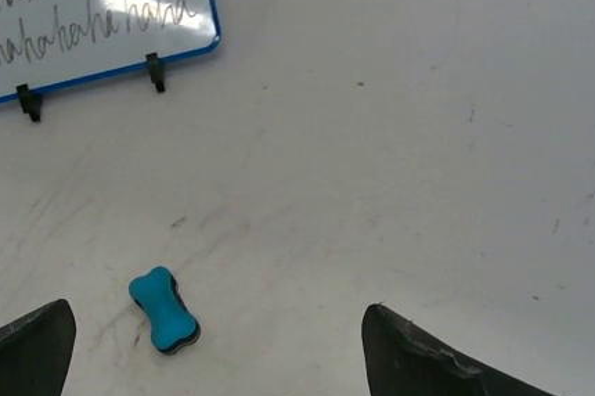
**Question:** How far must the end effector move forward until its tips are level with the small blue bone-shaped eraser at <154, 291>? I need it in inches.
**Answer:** The forward distance from the fingertips along the approach axis to the small blue bone-shaped eraser at <154, 291> is 7.2 inches.

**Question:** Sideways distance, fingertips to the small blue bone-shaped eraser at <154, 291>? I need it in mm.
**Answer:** The lateral shift required before the jaws line up with the small blue bone-shaped eraser at <154, 291> is 67 millimeters left.

